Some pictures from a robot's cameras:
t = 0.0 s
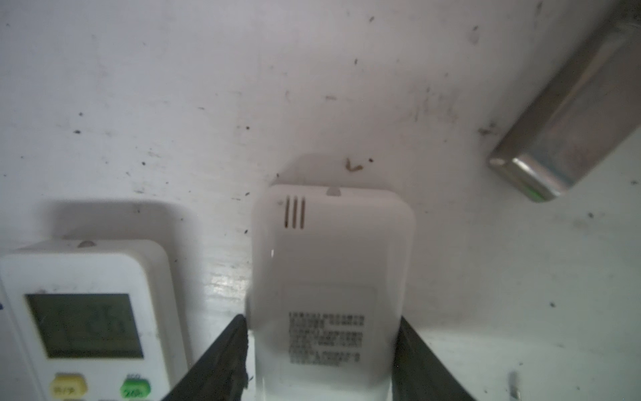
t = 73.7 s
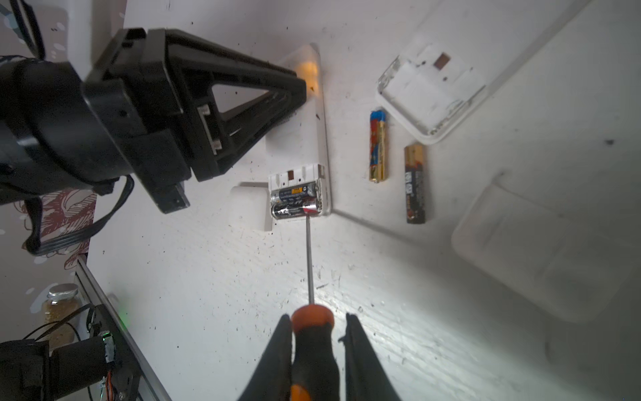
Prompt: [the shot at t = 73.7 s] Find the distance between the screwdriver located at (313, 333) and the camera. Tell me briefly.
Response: Depth: 3.4 inches.

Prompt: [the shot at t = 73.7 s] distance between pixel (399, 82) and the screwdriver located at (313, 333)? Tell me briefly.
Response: roughly 5.3 inches

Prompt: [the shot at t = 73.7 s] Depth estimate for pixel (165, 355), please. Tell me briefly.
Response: Roughly 11.3 inches from the viewpoint.

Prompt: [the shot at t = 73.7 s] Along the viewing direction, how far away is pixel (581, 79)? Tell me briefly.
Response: Approximately 3.9 inches.

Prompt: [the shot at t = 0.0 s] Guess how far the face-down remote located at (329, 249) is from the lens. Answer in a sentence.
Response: The camera is 2.8 inches from the face-down remote located at (329, 249).

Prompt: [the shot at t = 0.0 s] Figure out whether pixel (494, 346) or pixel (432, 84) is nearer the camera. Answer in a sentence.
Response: It looks like pixel (432, 84) is nearer.

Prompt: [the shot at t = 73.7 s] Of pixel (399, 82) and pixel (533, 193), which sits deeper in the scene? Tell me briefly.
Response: Probably pixel (399, 82).

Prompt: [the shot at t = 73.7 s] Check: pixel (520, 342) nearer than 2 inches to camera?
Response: no

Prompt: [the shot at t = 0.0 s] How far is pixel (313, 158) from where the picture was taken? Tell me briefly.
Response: Somewhere near 3.3 inches.

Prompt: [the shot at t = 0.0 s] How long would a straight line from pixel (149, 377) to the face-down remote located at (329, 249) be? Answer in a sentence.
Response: The distance is about 3.5 inches.

